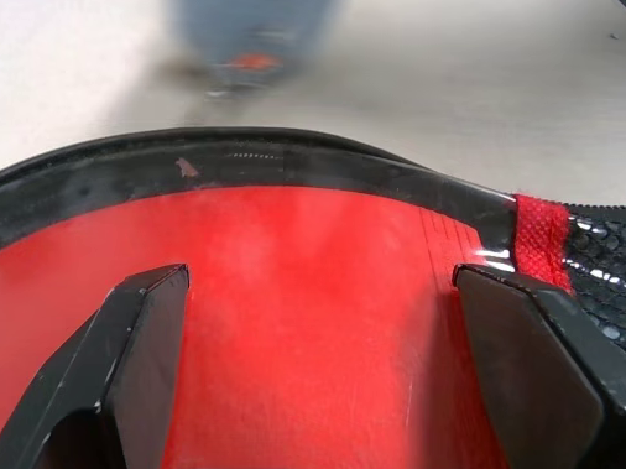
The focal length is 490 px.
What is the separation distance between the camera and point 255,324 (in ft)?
0.363

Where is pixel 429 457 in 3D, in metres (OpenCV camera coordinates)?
(0.021, 0.041, 0.090)

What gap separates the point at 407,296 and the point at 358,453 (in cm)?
3.5

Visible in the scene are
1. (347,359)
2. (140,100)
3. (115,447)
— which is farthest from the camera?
(140,100)

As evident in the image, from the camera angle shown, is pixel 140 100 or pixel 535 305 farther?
pixel 140 100

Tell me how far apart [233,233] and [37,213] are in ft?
0.185

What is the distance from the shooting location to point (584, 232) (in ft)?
0.381

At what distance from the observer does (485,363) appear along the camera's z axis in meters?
0.095

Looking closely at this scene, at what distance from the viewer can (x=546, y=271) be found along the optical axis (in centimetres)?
11.6

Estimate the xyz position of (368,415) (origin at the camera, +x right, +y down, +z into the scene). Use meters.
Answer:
(0.011, 0.036, 0.098)

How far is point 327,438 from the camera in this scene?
9.7cm

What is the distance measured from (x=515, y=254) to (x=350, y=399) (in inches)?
2.12

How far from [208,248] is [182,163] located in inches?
1.22

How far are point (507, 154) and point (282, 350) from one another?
4.82 inches

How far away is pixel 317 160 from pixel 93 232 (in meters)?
0.065

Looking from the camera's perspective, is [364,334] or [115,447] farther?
[364,334]

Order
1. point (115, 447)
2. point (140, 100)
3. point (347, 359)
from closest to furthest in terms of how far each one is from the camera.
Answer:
1. point (115, 447)
2. point (347, 359)
3. point (140, 100)

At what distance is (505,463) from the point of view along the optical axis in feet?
0.268

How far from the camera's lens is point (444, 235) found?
12.4 cm

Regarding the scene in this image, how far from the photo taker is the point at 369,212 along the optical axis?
0.418 ft

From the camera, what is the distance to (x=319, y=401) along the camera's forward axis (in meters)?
0.101

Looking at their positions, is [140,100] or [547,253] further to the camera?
[140,100]

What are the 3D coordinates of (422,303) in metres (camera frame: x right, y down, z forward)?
(0.024, 0.015, 0.109)
